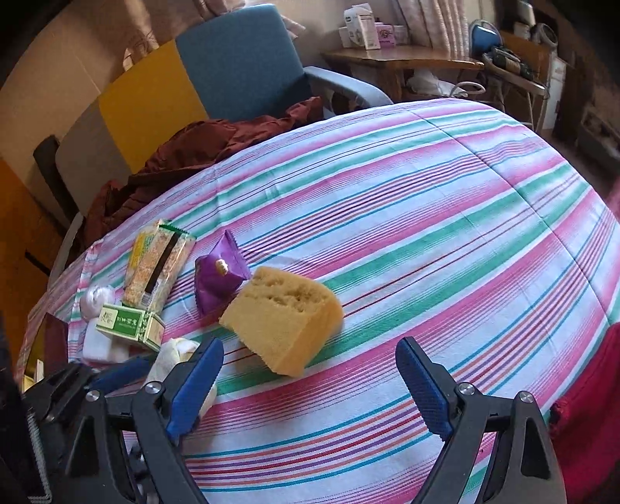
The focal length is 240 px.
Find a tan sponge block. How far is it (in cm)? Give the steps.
Pixel: (283, 315)
Edge pixels: (254, 352), (313, 280)
Size in pixels = sqrt((313 - 254)**2 + (352 - 280)**2) = 93 px
Physical size ~ 5.7 cm
Depth = focal length * physical size / size in pixels = 240 * 5.7 / 93 = 14.7 cm
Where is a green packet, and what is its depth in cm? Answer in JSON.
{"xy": [138, 326], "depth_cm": 17.0}
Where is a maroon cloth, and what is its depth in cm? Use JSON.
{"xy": [205, 142], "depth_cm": 39.7}
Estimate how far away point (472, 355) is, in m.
0.12
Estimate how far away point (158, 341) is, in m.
0.18
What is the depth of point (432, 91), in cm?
56.9
